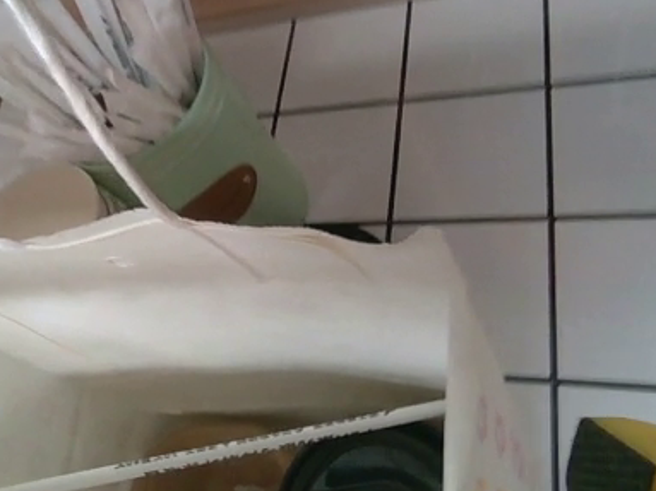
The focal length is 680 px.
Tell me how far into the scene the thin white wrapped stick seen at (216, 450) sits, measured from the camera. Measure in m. It's roughly 0.264 meters from the lens.
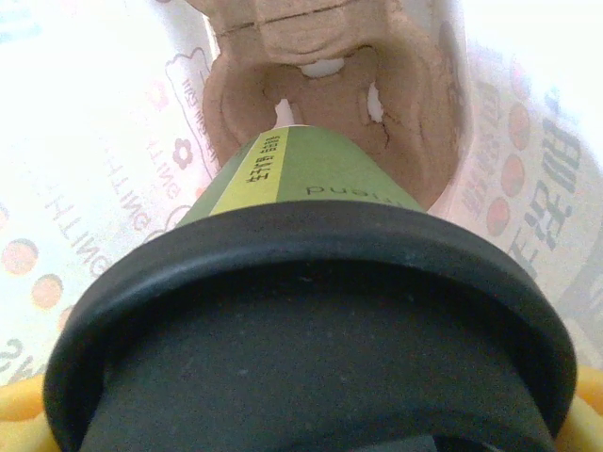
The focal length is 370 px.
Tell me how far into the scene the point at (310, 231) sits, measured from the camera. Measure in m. It's roughly 0.056 meters from the lens.
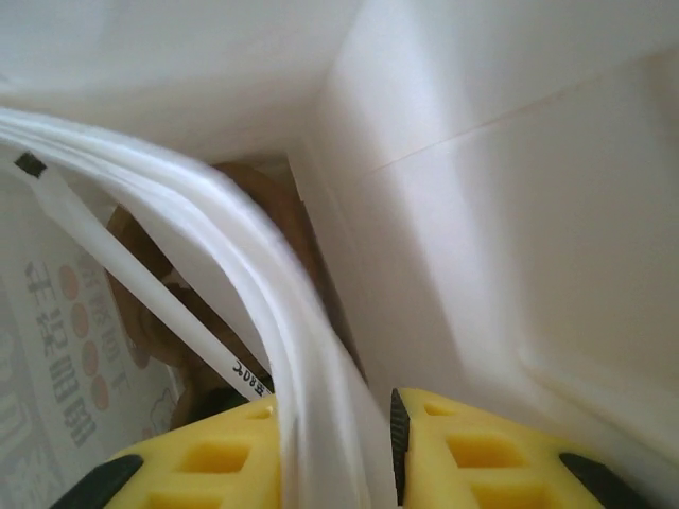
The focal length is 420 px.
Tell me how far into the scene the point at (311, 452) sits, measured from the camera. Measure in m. It's roughly 0.072 meters from the lens.
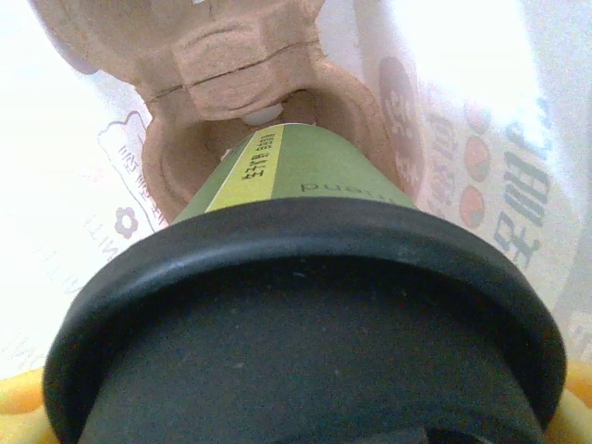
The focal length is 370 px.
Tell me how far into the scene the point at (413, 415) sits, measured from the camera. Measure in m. It's roughly 0.044 meters from the lens.
